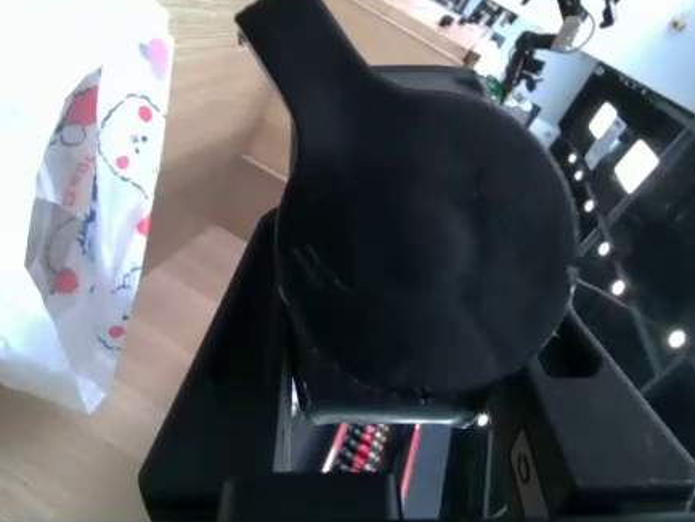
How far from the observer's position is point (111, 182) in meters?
0.385

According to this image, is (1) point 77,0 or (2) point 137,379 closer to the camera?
(1) point 77,0

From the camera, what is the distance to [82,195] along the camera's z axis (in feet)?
1.323

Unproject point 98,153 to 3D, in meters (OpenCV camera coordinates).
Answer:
(-0.182, -0.079, 0.375)

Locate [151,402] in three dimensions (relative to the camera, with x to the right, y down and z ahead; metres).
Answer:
(-0.217, 0.156, 0.577)

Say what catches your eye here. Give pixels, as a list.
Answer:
- bag (44, 203)

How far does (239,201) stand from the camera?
851 mm

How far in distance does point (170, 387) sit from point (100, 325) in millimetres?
179

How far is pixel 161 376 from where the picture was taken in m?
0.607

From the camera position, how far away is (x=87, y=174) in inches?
15.32

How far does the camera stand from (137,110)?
0.353 metres

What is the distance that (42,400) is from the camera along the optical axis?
1.683ft

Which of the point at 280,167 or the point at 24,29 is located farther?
the point at 280,167

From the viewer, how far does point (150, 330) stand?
0.648 meters

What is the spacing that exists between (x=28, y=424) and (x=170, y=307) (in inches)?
9.34

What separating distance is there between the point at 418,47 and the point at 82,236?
1.712 ft

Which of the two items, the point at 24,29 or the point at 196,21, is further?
the point at 196,21

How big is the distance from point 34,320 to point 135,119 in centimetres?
15.1
